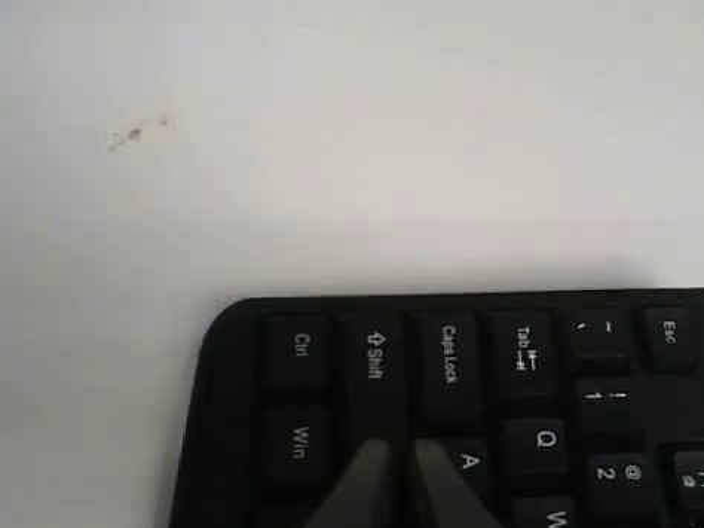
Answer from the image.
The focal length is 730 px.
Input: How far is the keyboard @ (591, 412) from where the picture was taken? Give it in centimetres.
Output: Measured from the camera, the keyboard @ (591, 412) is 17.8 centimetres away.
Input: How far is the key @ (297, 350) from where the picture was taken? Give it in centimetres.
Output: Measured from the camera, the key @ (297, 350) is 18.2 centimetres away.
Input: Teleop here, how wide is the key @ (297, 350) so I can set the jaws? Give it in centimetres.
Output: The width across the key @ (297, 350) works out to 1.5 centimetres.
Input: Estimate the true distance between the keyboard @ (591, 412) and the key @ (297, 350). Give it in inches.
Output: The Euclidean distance from the keyboard @ (591, 412) to the key @ (297, 350) measures 2.9 inches.
